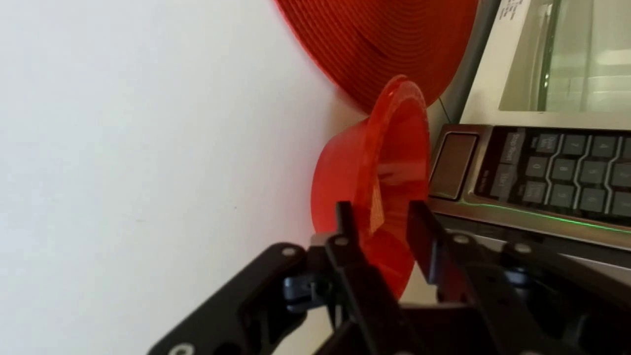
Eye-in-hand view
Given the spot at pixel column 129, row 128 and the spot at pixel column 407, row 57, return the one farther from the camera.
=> The spot at pixel column 407, row 57, it's more distant.
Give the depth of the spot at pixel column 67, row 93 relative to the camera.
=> I'd say 13.2 cm.
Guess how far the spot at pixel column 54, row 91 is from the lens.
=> I'd estimate 12.9 cm.
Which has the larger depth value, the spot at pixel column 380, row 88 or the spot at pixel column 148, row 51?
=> Farther: the spot at pixel column 380, row 88
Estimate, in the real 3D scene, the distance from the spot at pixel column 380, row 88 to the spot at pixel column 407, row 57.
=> Roughly 5.2 cm.
